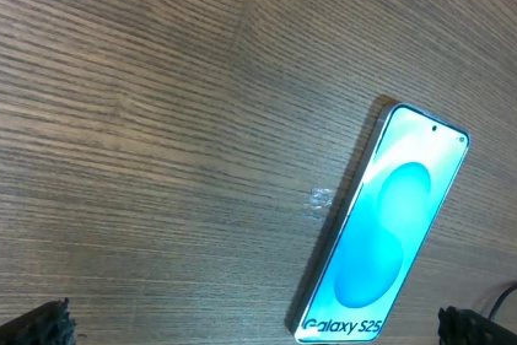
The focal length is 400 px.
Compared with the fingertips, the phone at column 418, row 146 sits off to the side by eight centimetres right.
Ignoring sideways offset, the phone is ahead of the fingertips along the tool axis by thirteen centimetres.
